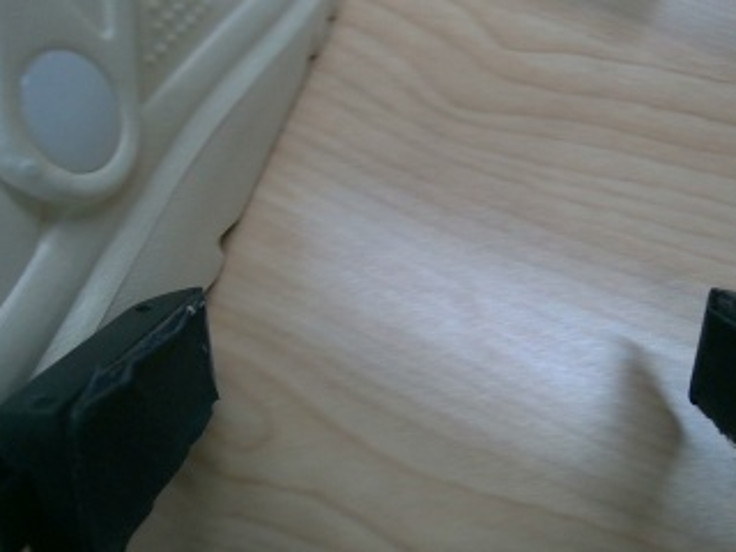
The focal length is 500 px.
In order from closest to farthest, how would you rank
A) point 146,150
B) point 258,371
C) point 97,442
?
1. point 97,442
2. point 146,150
3. point 258,371

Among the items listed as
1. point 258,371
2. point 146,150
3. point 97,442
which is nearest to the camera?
point 97,442

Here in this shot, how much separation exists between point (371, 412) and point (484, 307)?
3.4cm

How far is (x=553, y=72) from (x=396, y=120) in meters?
0.05

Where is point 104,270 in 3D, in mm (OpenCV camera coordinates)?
(-43, -1, 86)

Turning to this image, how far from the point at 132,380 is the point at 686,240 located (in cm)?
11.8

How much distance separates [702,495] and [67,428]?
0.11 meters

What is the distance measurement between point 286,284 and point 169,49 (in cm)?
5.4

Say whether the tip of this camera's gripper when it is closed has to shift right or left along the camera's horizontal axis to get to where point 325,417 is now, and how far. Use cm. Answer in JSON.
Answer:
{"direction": "left", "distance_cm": 2.6}

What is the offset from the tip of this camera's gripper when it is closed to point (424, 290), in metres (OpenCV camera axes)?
(-0.004, -0.003, 0.005)

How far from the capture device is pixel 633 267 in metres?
0.11

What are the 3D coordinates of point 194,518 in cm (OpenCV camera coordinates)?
(-3.5, 4.9, 10.3)

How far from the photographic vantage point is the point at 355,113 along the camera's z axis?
0.448ft

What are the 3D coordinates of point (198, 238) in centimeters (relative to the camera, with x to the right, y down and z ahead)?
(-3.3, -0.7, 10.1)

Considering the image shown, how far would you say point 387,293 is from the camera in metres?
0.12

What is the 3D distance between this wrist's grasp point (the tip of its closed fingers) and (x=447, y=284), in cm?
0.7

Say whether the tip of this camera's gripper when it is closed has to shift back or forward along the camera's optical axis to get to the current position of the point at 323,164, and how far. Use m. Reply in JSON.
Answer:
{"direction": "forward", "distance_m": 0.020}

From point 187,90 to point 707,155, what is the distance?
0.12 m

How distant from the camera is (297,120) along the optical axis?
0.451 feet

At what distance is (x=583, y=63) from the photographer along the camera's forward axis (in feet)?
0.44

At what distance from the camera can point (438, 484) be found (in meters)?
0.10

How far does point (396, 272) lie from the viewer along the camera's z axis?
0.12m

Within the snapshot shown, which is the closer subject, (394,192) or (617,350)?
(617,350)

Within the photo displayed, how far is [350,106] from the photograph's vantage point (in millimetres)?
138

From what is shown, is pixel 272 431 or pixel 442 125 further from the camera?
pixel 442 125

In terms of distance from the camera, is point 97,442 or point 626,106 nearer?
point 97,442

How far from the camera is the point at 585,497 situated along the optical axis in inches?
3.80
